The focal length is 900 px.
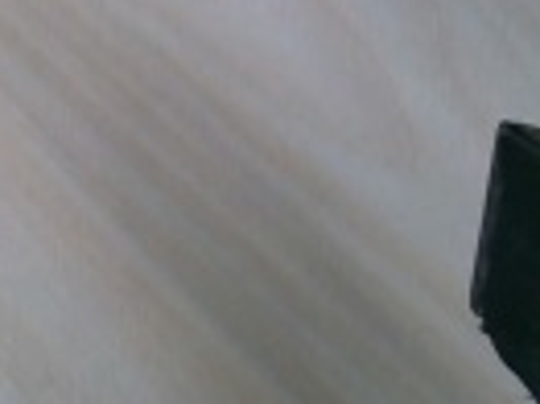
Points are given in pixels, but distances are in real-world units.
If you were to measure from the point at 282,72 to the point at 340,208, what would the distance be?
0.03 metres

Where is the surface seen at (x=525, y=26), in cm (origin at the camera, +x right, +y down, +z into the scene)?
(4.7, -3.4, 17.9)

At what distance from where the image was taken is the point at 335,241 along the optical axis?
173mm

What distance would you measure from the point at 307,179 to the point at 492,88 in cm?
3.9

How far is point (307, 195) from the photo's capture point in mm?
174

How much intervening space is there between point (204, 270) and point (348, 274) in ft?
0.09

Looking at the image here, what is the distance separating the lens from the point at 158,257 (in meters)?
0.17

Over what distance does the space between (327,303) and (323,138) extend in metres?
0.03

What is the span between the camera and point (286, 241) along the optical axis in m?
0.17

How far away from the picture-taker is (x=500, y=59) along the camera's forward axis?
0.18 m

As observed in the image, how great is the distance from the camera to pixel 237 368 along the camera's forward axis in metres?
0.17

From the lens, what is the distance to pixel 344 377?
0.17 metres

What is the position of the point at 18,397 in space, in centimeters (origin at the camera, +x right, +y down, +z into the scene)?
(-4.7, 3.7, 16.7)

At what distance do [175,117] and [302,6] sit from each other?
0.108 ft

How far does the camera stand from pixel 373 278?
0.569ft

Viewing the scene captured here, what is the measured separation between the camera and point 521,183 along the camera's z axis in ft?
0.32

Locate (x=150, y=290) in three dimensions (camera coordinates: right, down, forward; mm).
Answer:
(-23, 17, 171)

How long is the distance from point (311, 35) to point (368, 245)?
41 mm
